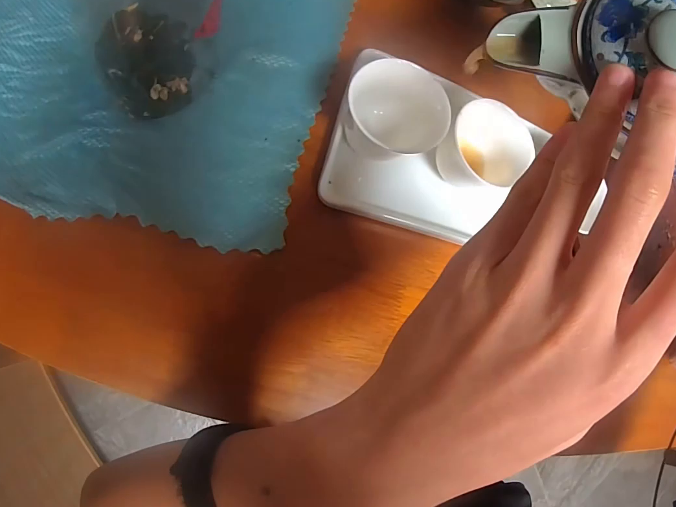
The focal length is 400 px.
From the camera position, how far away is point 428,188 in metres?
0.276

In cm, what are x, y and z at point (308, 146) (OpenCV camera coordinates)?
(-2.1, -7.1, 26.1)

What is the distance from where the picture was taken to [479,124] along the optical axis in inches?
8.92

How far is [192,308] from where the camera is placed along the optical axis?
0.771 feet

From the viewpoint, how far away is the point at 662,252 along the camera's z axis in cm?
33.2

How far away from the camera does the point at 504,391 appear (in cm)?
11.0

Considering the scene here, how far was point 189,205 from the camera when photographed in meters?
0.238

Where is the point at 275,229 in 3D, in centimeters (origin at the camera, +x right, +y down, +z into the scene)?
(-4.0, -1.5, 25.0)

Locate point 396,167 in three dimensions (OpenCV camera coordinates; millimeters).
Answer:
(39, -60, 272)

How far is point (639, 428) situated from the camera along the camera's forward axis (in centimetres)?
31.9

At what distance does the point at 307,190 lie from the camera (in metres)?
0.257

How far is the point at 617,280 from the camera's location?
95mm
